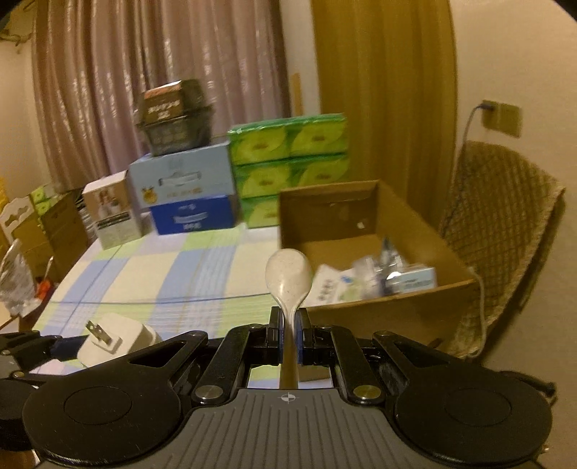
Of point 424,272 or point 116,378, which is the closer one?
point 116,378

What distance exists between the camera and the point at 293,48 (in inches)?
38.48

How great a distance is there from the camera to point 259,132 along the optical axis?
54.7 cm

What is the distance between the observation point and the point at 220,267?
1.782 ft

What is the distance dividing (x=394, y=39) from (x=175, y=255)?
0.882 meters

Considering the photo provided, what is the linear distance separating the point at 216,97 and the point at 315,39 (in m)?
0.947

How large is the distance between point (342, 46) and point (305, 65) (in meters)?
0.216

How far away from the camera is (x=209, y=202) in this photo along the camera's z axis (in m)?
0.645

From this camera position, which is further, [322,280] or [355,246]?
[355,246]

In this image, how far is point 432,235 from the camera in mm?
331

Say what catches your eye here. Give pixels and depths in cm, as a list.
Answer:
- pale speckled spoon [289,278]: 16.1 cm
- woven chair [505,231]: 54.7 cm
- adapter [115,339]: 16.4 cm

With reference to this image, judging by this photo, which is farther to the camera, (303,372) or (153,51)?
(153,51)

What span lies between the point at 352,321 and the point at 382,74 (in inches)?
29.77

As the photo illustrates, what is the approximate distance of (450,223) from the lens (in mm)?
807

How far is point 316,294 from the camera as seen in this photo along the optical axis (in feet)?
1.061

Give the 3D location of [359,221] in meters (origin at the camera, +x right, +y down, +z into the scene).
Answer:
(0.153, -0.060, 0.562)

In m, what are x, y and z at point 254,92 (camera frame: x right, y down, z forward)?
(-0.187, -0.886, 1.339)

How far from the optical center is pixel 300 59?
86.2cm
